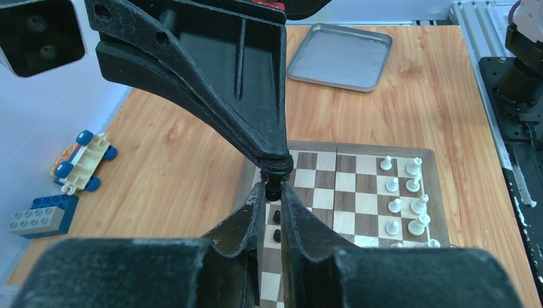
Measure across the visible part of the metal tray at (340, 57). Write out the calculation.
Real size ≈ 18.8 cm
Edges: (298, 49), (385, 65)
Apparent size = √((385 - 298)² + (65 - 49)²) = 88 px
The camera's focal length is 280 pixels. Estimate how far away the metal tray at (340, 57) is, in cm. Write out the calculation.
Distance from the camera = focal length × real size / apparent size = 280 × 18.8 / 88 = 59.8 cm
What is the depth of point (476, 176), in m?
0.409
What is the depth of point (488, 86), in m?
0.495
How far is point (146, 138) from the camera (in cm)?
53.0
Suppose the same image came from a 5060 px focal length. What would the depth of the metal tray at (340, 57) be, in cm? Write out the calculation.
Distance from the camera = focal length × real size / apparent size = 5060 × 18.8 / 88 = 1081.0 cm
